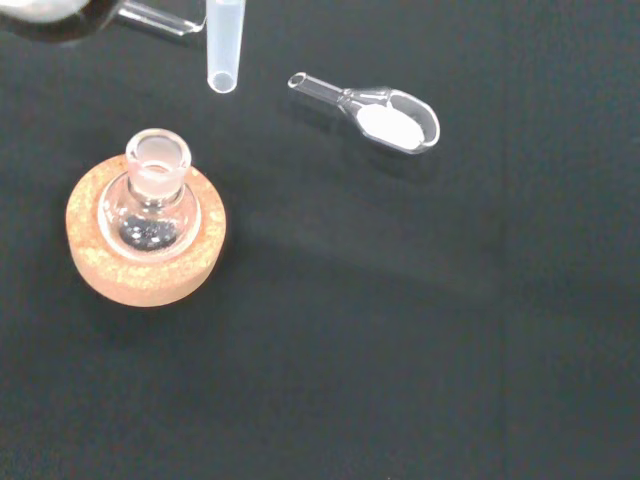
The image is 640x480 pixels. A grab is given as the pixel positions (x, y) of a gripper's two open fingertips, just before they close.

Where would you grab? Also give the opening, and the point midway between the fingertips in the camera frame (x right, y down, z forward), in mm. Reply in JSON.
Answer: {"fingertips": [[87, 168], [215, 168]], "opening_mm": 58, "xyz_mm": [-80, -34, 291]}

